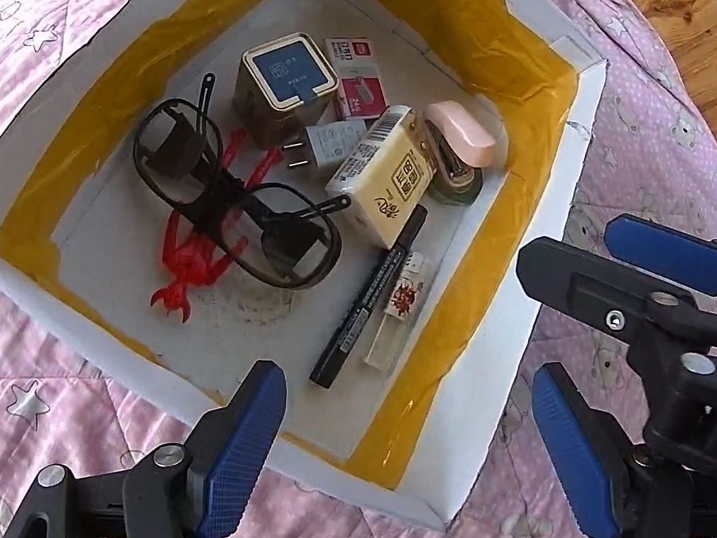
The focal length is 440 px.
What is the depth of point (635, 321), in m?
0.093
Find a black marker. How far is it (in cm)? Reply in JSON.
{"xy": [390, 267], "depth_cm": 27.7}
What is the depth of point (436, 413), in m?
0.201
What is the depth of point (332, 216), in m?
0.273
